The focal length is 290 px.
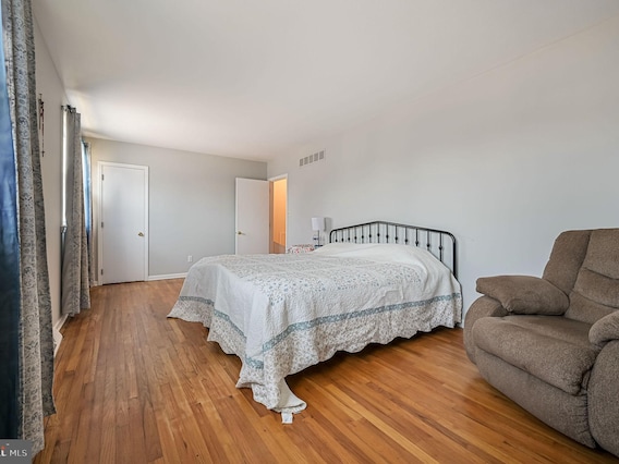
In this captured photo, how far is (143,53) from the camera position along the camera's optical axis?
7.91ft

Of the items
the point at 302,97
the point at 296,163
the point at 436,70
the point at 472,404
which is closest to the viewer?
the point at 472,404

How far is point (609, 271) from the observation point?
183 centimetres

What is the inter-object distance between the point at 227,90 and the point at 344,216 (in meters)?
2.29

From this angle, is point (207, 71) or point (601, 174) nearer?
point (601, 174)

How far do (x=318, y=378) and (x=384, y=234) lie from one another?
218 centimetres

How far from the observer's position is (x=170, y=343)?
2.50 metres

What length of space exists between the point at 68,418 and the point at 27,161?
132 centimetres

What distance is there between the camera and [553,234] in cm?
234

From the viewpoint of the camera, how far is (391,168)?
3.62m

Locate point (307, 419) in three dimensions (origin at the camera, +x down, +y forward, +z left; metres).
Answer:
(1.02, 1.57, 0.01)

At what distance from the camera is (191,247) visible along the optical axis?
5.63 meters

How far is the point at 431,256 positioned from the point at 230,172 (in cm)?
444

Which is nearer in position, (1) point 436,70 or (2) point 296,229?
(1) point 436,70

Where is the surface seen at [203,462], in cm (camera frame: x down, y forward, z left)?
(101, 127, 47)

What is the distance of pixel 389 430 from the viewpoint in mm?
1487

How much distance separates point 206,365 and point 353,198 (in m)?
2.90

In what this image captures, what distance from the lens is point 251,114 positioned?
375 cm

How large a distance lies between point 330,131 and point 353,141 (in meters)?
0.45

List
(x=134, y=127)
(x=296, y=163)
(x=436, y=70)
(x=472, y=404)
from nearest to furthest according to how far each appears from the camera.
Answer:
(x=472, y=404) < (x=436, y=70) < (x=134, y=127) < (x=296, y=163)

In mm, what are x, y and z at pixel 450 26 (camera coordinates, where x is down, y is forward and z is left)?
(-1472, 2090, -1008)

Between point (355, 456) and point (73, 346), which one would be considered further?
point (73, 346)

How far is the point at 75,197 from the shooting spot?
317 centimetres
